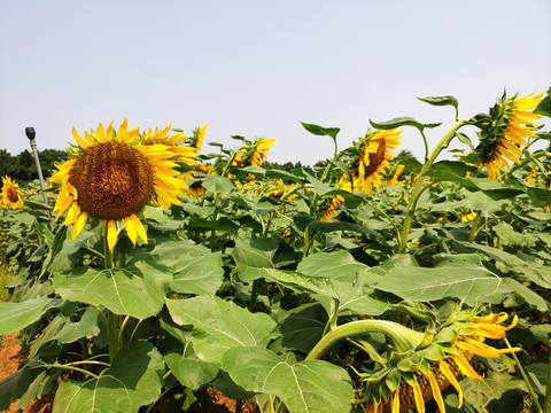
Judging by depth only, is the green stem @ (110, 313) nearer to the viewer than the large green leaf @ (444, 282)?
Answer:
no
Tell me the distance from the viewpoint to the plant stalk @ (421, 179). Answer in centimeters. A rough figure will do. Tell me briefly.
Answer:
Seen from the camera, the plant stalk @ (421, 179) lies at a depth of 107 centimeters.
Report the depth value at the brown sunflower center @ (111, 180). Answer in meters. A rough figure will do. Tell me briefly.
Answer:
The camera is separated from the brown sunflower center @ (111, 180) by 0.92 meters.
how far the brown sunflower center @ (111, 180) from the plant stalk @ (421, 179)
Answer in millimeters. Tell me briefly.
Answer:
Going straight from the brown sunflower center @ (111, 180) to the plant stalk @ (421, 179) covers 707 millimeters.
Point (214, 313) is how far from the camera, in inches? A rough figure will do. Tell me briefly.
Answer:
The distance between the lens and point (214, 313) is 32 inches.
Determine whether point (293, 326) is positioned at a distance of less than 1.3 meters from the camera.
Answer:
yes
